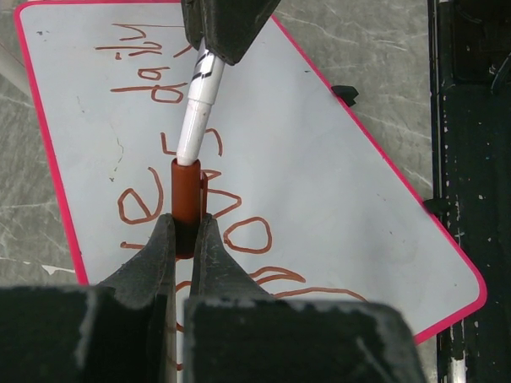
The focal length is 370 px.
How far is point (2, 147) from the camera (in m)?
0.54
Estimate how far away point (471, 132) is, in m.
0.37
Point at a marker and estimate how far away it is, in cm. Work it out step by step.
Position in the image: (210, 66)
Edge pixels: (184, 165), (212, 53)
Span in pixels = √((212 − 184)² + (165 − 53)²) = 115 px
Actual span ≈ 3.9 cm
Distance from the camera = focal length × actual span / span in pixels = 370 × 3.9 / 115 = 12.5 cm
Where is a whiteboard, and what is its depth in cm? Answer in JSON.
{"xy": [334, 235], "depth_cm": 28.6}
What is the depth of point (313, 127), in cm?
35.5
